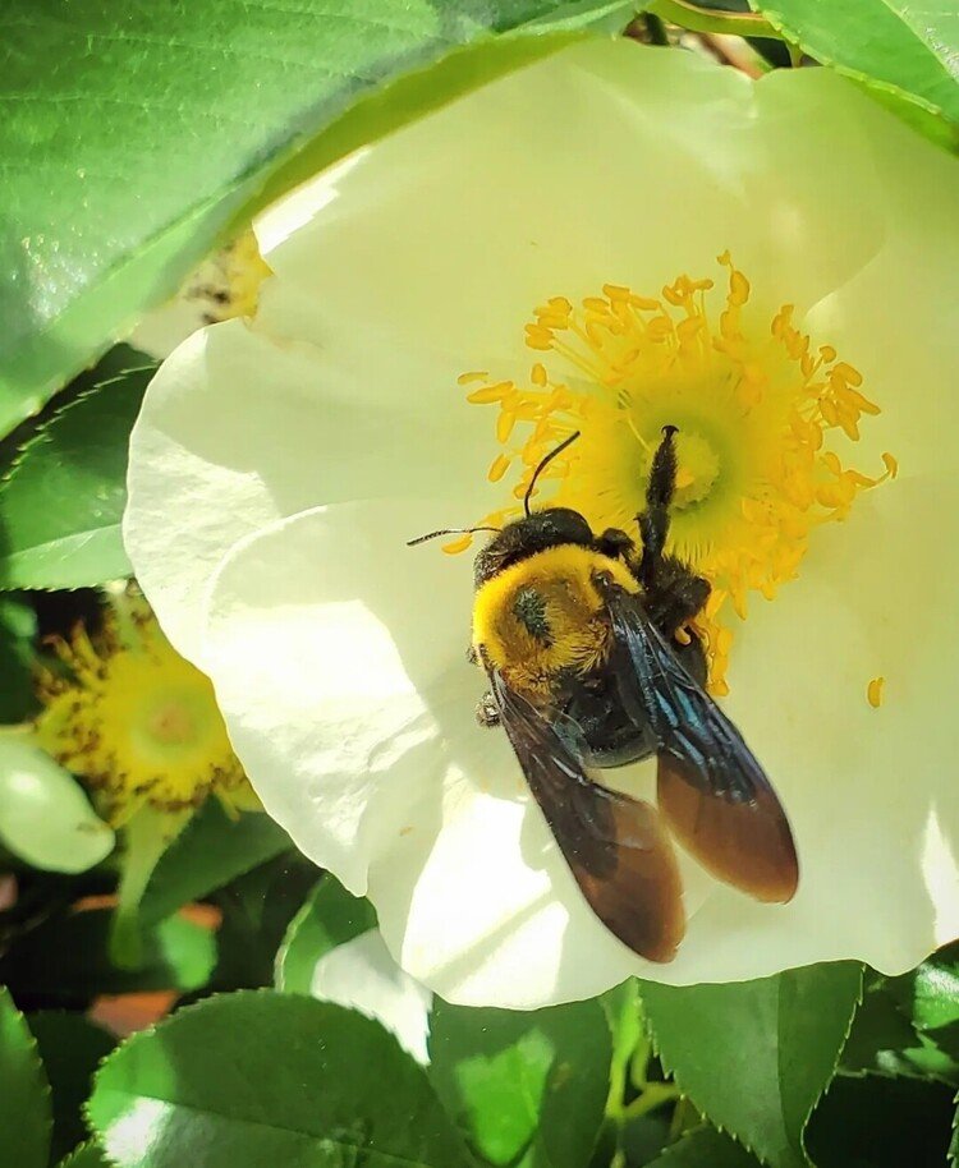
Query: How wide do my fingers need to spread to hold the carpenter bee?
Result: 11 millimeters
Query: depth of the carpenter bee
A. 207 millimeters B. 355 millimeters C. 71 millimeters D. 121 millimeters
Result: D
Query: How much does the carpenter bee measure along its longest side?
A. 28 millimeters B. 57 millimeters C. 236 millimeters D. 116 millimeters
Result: A
